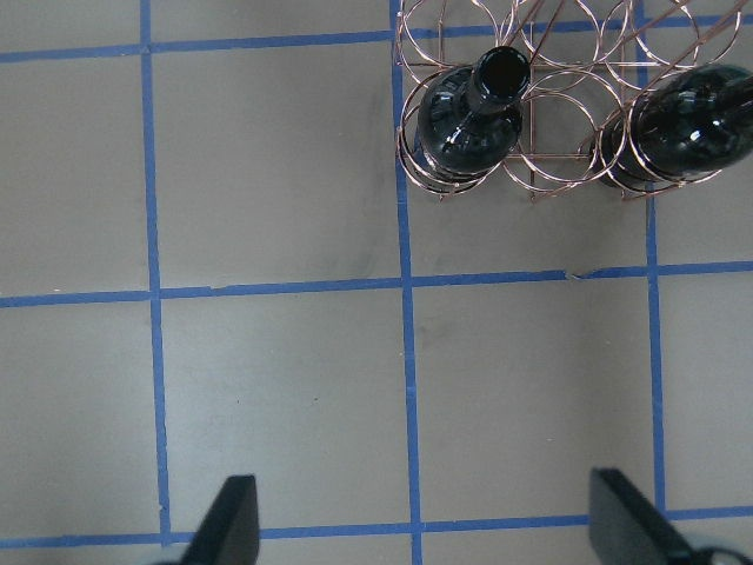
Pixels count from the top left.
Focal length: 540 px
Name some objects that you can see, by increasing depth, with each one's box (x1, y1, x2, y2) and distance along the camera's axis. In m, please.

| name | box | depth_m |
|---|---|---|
| dark glass bottle | [417, 47, 529, 181] | 0.332 |
| dark glass bottle | [601, 65, 753, 190] | 0.352 |
| copper wire bottle rack | [394, 0, 748, 200] | 0.517 |

